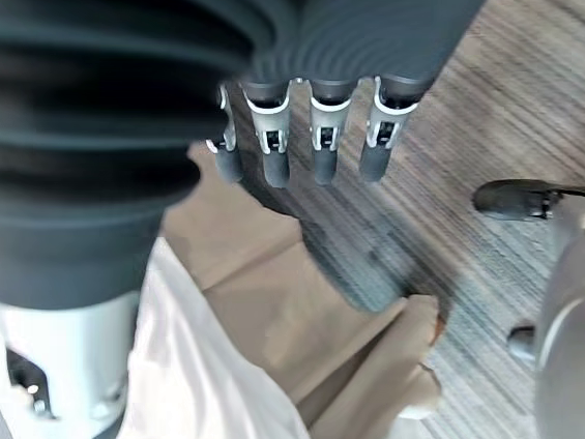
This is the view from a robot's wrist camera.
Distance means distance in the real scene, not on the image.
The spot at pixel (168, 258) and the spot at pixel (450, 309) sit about 523 mm from each other.
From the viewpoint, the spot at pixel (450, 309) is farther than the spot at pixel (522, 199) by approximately 114 mm.
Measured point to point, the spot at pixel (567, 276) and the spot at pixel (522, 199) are 289 mm apart.
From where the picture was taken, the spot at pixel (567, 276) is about 265 mm away.
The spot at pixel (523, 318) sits 567 mm from the camera.
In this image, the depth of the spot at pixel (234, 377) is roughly 344 mm.
